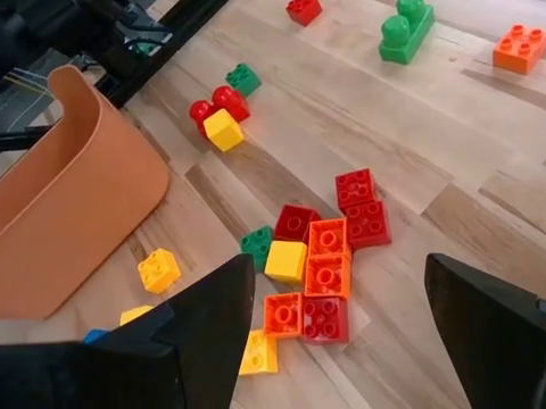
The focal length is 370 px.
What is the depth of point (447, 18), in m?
0.385
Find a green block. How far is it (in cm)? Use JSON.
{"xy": [405, 28], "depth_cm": 35.7}
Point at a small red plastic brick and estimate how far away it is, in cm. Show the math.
Position in the image: (323, 310)
Endpoints: (325, 298), (325, 342)
Size in the image = 342 − 298 = 44 px
Real size ≈ 3.2 cm
Distance from the camera = focal length × real size / size in the image = 370 × 3.2 / 44 = 26.9 cm
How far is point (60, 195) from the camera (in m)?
0.338
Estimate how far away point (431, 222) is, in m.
0.300
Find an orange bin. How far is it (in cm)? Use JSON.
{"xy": [27, 239], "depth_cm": 34.2}
